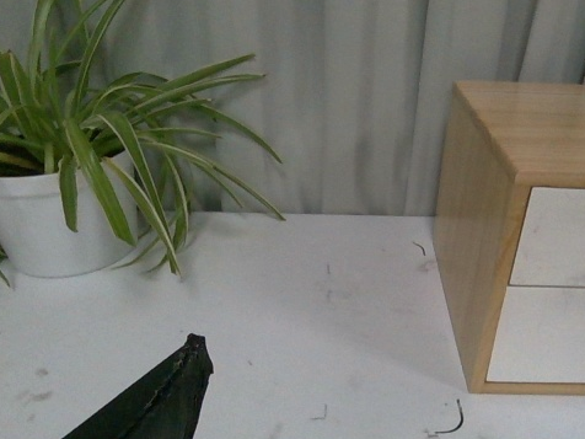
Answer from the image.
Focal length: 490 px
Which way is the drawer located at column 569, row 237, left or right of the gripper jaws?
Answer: right
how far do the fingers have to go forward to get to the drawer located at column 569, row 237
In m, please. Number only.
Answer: 0.220
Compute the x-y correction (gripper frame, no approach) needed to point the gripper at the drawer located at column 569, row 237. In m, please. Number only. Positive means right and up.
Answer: 0.142, -0.098
